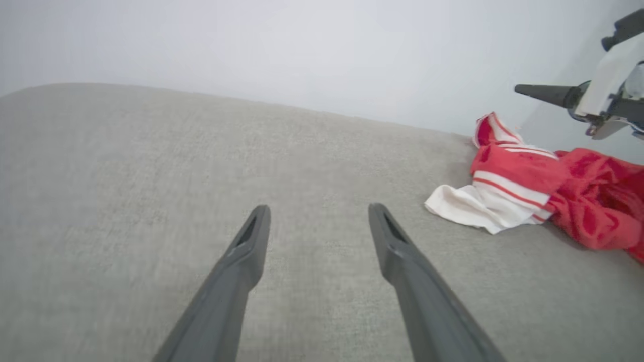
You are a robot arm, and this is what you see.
(1) Figure out whether pixel (488, 47) or pixel (190, 175) is nearer the camera.
Solution: Pixel (190, 175).
(2) Measure the garment @ (528, 185) to pixel (543, 346), straight line. Roughly is fine.
Solution: ~13 centimetres.
(3) What's the as-the-crow-flies distance from pixel (271, 254) to pixel (190, 175)? Roughly is fine.
Solution: ~10 centimetres.
